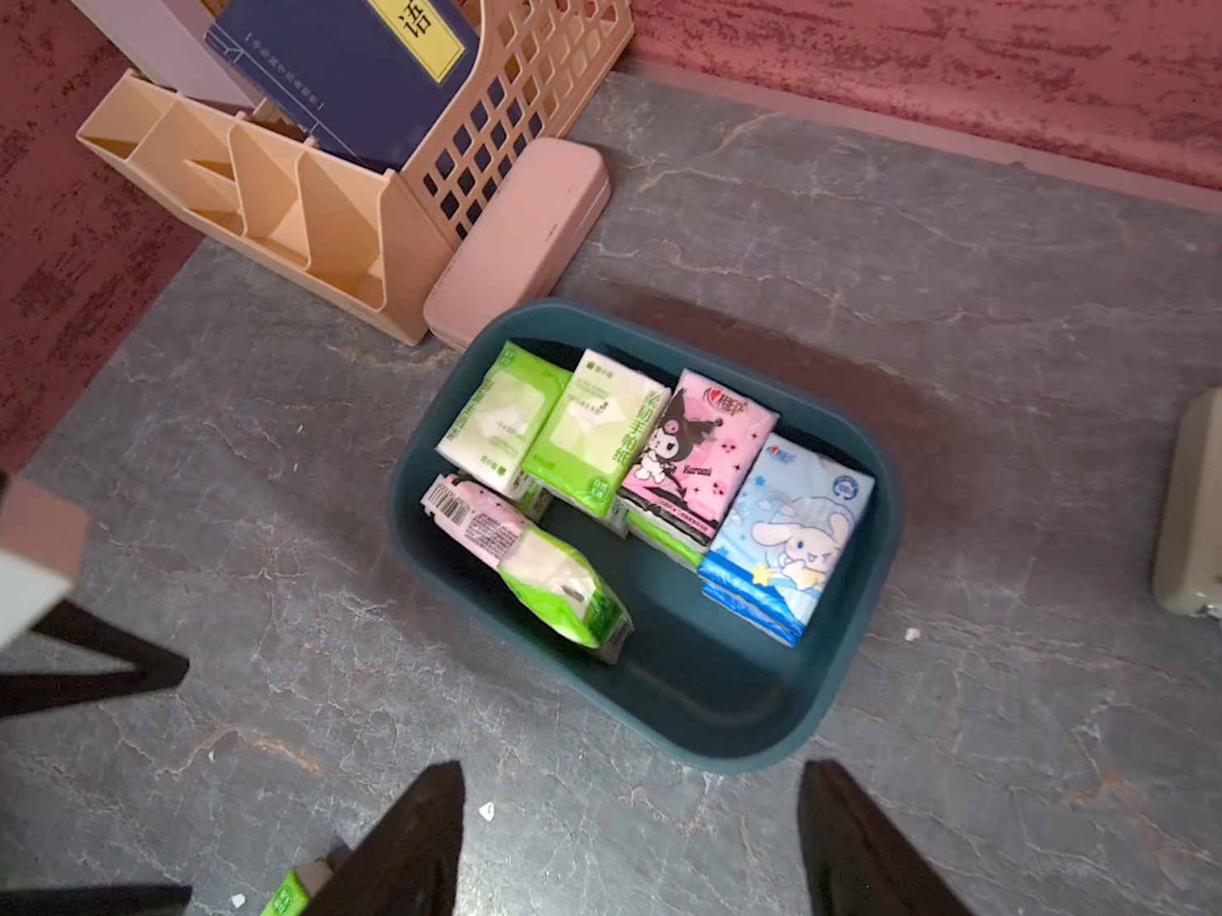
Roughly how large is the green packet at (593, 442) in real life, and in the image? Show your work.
Real size ≈ 7.3 cm
Opposite edges: (563, 498), (632, 370)
Size in the image = sqrt((632 - 563)^2 + (498 - 370)^2) = 145 px
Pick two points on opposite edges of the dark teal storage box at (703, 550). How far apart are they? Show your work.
Real size ≈ 24.5 cm
Opposite edges: (444, 385), (857, 648)
Size in the image = sqrt((857 - 444)^2 + (648 - 385)^2) = 490 px
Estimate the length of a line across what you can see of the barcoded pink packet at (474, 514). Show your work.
Real size ≈ 3.1 cm
Opposite edges: (454, 539), (492, 492)
Size in the image = sqrt((492 - 454)^2 + (539 - 492)^2) = 60 px
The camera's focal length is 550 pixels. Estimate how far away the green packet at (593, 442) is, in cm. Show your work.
Distance = focal length * real size / size in the image = 550 * 7.3 / 145 = 27.7 cm
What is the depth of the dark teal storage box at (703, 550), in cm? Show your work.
Distance = focal length * real size / size in the image = 550 * 24.5 / 490 = 27.5 cm
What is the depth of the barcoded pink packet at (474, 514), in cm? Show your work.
Distance = focal length * real size / size in the image = 550 * 3.1 / 60 = 28.4 cm
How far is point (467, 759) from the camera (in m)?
0.312
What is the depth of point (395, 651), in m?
0.343
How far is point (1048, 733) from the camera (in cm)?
25.5
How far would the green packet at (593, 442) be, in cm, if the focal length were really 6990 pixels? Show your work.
Distance = focal length * real size / size in the image = 6990 * 7.3 / 145 = 351.9 cm
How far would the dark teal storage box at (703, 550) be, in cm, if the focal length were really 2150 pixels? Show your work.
Distance = focal length * real size / size in the image = 2150 * 24.5 / 490 = 107.5 cm
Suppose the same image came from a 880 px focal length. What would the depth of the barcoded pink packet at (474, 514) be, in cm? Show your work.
Distance = focal length * real size / size in the image = 880 * 3.1 / 60 = 45.5 cm
